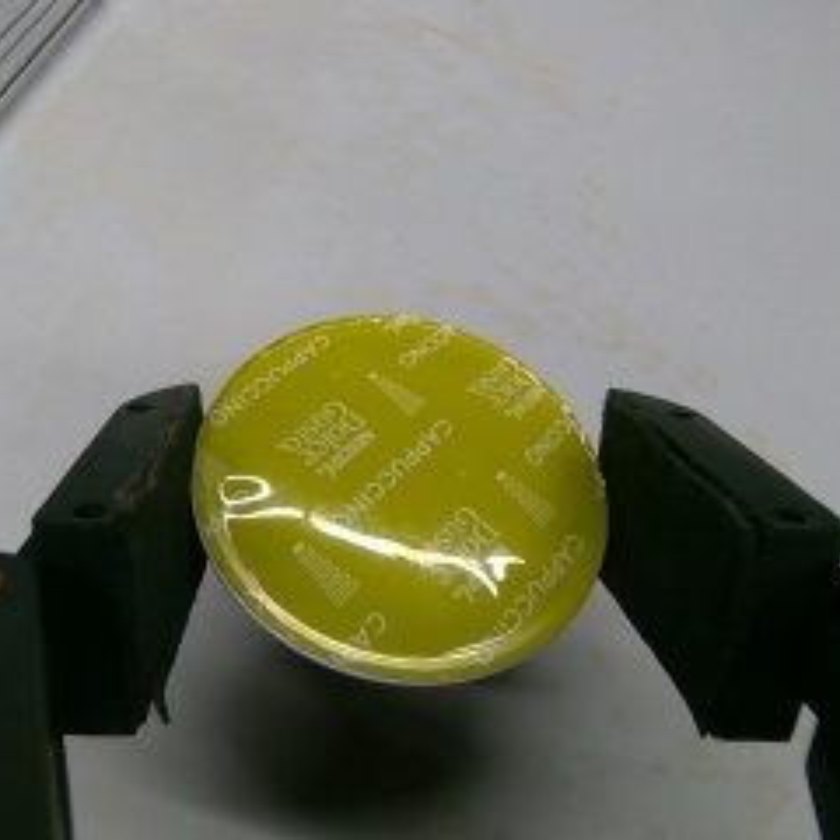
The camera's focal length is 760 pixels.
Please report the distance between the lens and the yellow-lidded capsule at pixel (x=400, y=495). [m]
0.087 m.
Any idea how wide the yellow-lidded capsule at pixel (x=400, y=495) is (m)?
0.048 m.
